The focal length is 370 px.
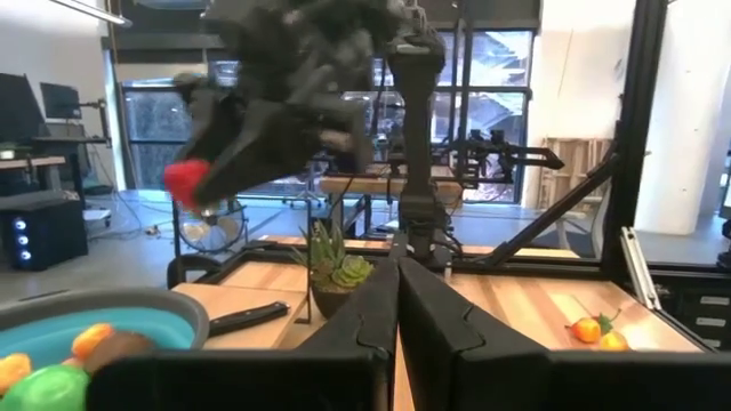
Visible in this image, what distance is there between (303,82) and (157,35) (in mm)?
5348

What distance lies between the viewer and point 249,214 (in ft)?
12.78

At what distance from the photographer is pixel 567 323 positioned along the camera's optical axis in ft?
1.77

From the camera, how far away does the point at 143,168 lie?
4805 mm

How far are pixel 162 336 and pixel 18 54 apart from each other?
495.7cm

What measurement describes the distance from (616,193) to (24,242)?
3650 mm

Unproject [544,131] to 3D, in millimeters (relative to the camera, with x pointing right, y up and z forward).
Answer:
(1916, 839, 3996)

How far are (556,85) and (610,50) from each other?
1.872 feet

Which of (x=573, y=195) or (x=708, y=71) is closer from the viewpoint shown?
(x=573, y=195)

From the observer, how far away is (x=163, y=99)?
4.60m

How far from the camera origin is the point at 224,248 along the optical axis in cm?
315.8

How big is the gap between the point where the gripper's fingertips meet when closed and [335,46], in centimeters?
24.6

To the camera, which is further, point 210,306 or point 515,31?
point 515,31

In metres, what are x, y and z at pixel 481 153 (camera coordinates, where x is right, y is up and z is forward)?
(0.640, 0.313, 2.083)

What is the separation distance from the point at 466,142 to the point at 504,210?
8.268 ft

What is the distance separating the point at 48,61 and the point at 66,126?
1.04 metres

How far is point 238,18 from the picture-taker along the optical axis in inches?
9.04

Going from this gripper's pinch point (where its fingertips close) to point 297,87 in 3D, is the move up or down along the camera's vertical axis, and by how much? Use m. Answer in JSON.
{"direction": "up", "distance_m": 0.105}

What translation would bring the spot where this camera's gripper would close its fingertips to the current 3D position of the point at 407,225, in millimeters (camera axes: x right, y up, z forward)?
(68, -13, 625)

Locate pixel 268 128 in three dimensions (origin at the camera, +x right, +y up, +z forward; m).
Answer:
(-0.064, 0.052, 0.240)

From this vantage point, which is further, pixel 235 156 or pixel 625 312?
pixel 625 312

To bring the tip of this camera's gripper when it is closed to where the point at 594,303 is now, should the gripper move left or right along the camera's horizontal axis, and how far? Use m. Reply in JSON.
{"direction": "right", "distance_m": 0.363}

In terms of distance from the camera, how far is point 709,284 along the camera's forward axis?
26.14 inches

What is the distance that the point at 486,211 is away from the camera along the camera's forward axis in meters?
4.37

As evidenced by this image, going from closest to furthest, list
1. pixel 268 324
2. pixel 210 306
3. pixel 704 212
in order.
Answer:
1. pixel 268 324
2. pixel 210 306
3. pixel 704 212

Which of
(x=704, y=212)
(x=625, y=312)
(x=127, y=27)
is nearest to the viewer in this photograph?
(x=625, y=312)

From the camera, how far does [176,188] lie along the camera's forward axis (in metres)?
0.23
